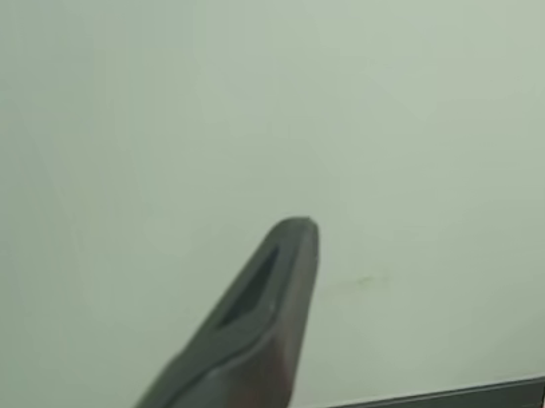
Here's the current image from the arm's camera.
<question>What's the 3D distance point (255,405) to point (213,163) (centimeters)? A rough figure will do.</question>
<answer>45 cm</answer>
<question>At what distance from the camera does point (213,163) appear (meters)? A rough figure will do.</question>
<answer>0.53 m</answer>
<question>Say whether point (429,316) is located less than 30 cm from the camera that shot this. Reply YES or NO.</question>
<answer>NO</answer>
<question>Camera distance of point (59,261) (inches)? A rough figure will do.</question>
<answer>22 in</answer>
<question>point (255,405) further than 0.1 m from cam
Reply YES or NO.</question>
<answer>NO</answer>
